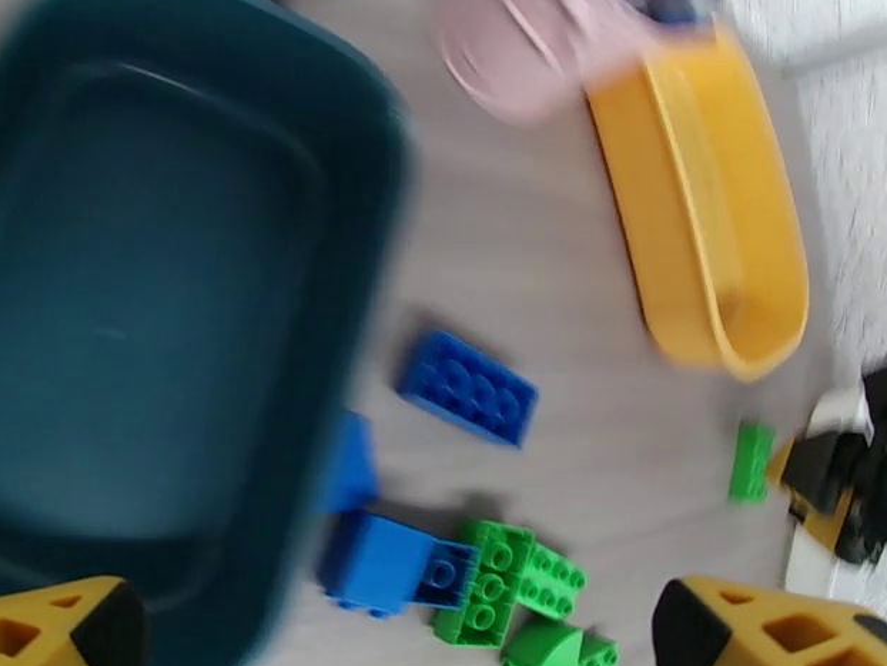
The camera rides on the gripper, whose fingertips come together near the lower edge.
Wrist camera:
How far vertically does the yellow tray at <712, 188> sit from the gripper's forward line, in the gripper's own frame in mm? Up: 4 millimeters
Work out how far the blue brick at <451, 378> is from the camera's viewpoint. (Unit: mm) Approximately 268 millimeters
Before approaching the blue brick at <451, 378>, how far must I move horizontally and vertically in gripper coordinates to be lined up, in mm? Right: 30 millimeters; down: 54 millimeters
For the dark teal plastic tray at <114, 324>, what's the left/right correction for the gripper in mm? Left: 106 millimeters
